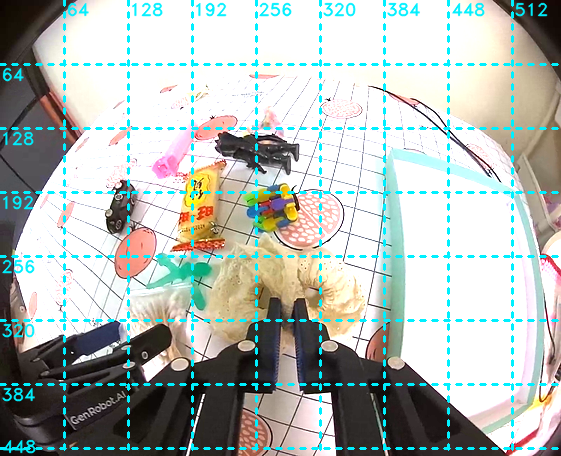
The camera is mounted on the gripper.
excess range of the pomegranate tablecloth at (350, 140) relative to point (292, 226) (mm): 45
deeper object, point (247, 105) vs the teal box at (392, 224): point (247, 105)
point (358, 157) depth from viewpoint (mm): 231
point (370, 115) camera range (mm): 270
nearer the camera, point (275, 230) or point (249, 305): point (249, 305)
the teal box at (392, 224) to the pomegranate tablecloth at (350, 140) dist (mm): 134
